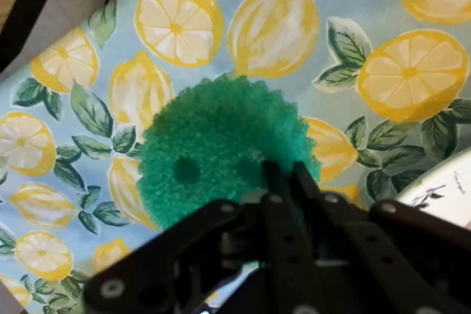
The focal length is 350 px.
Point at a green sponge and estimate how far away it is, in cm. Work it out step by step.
Pixel: (212, 144)
Edge pixels: (139, 168), (301, 117)
Apparent span = sqrt((301 - 139)**2 + (168 - 117)**2) = 170 px
Real span ~ 8.6 cm
Depth = focal length * real span / apparent span = 350 * 8.6 / 170 = 17.7 cm
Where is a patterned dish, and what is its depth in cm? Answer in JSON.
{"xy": [468, 186], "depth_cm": 29.3}
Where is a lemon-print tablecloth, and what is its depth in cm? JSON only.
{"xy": [345, 1], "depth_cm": 27.7}
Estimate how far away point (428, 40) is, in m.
0.275
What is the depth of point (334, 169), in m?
0.328
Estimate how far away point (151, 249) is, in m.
0.098
